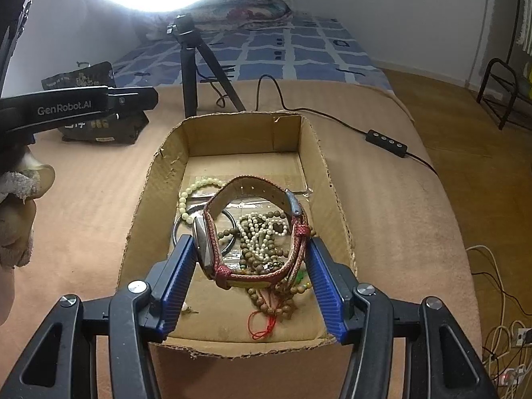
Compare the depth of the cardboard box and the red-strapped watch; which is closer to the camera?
the red-strapped watch
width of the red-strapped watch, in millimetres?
55 millimeters
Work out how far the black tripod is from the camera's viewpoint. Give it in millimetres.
290 millimeters
